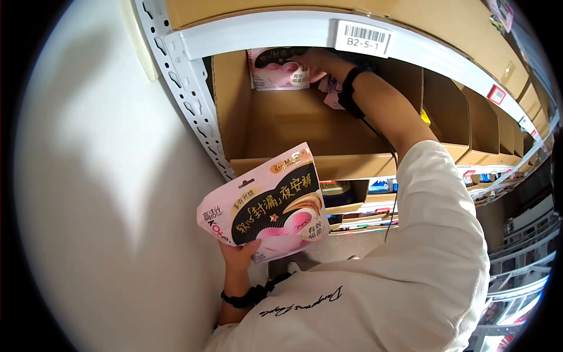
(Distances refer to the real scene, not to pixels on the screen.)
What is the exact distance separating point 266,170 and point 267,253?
172mm

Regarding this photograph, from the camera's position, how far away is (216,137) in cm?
31.5

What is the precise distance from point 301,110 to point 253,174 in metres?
0.335

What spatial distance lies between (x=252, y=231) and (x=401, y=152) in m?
0.271

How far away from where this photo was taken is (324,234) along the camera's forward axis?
1.156 feet

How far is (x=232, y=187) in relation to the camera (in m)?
0.265

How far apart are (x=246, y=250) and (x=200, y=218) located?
10.1 centimetres

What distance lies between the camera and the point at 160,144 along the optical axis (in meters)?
0.241

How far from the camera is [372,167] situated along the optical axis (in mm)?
368

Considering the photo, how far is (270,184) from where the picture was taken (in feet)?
0.883

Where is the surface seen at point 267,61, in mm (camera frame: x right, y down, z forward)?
(-73, -341, 468)

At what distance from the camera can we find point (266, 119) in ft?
1.711

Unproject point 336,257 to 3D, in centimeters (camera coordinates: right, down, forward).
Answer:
(40.8, 75.4, 147.7)

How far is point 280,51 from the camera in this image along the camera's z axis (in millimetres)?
444

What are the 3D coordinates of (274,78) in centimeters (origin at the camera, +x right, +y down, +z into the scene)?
(-5.4, -31.0, 53.1)

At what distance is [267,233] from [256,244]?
34mm

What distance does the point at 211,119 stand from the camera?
0.891 feet
